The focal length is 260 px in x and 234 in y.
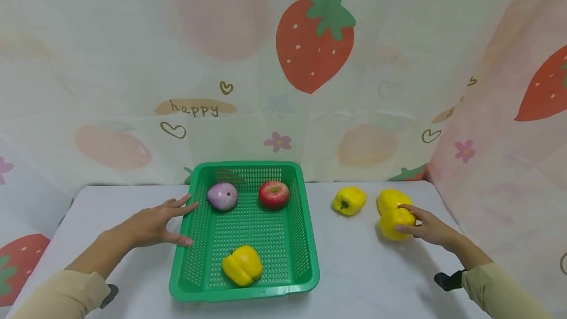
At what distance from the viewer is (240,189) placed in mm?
715

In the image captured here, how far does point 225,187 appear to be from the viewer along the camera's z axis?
2.197ft

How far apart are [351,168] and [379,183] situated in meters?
0.133

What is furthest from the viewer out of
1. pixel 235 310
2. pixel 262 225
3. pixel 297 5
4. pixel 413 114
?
pixel 262 225

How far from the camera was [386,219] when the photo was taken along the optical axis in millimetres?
615

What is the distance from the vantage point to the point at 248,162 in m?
0.689

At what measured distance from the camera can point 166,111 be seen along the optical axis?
54.2 cm

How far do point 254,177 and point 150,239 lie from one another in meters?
0.303

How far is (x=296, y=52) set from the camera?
47.1 centimetres

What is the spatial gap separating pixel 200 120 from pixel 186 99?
2.23 inches

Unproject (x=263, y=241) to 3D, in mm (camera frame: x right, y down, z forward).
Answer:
(-48, 221, 628)

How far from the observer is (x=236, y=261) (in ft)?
1.704

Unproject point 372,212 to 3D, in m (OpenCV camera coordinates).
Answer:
(0.249, 0.166, 0.716)

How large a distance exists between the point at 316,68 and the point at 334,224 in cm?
43.3

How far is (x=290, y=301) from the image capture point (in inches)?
21.04

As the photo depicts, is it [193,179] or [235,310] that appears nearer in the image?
[235,310]

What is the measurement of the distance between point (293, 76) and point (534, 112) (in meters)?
0.485

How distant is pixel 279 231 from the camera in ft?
2.129

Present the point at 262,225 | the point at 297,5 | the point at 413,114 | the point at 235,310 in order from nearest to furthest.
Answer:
the point at 297,5, the point at 235,310, the point at 413,114, the point at 262,225

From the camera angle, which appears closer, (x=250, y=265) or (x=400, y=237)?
(x=250, y=265)

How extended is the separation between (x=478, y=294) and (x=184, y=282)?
0.505 m

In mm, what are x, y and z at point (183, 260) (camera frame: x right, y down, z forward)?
(-188, 214, 498)

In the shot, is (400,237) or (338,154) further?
(338,154)
